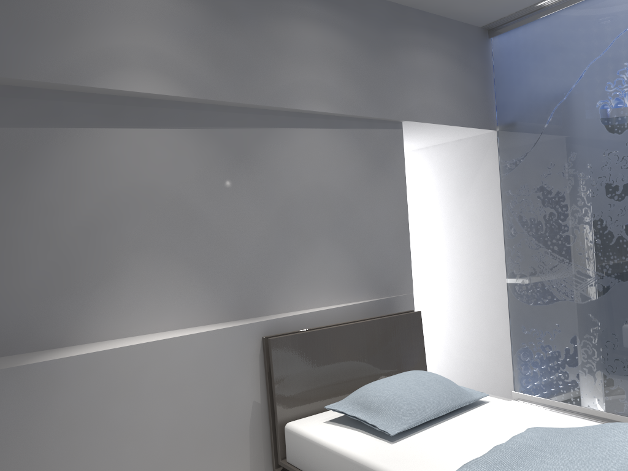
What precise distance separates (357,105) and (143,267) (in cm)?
156

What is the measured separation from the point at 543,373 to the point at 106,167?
3140 millimetres

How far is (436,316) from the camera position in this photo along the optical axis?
4615 millimetres

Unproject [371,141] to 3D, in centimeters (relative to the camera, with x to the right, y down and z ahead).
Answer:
(36, -57, 333)

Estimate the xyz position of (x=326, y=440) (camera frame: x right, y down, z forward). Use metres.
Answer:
(0.05, 0.88, 2.33)

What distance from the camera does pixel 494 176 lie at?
13.3 ft

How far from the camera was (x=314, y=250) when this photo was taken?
306cm

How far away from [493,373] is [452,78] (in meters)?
2.22

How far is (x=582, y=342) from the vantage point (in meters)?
3.55

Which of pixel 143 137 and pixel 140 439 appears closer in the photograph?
pixel 140 439

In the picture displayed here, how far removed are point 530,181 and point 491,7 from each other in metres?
1.21

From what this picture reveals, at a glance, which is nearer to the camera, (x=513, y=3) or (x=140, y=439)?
(x=140, y=439)

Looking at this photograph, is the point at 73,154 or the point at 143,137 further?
the point at 143,137

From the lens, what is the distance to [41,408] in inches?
79.6

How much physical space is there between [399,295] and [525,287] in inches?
42.8

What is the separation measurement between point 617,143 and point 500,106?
90 cm

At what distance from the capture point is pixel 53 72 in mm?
2235

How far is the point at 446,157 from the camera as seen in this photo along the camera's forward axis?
4.44 m

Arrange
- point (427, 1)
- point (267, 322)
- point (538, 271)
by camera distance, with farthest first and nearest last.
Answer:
point (538, 271) → point (427, 1) → point (267, 322)

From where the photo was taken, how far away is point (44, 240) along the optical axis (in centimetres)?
228

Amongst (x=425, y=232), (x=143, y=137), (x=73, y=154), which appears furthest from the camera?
(x=425, y=232)

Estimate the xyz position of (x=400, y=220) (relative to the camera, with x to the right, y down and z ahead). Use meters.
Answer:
(0.55, -0.10, 3.45)

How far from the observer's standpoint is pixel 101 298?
240 centimetres
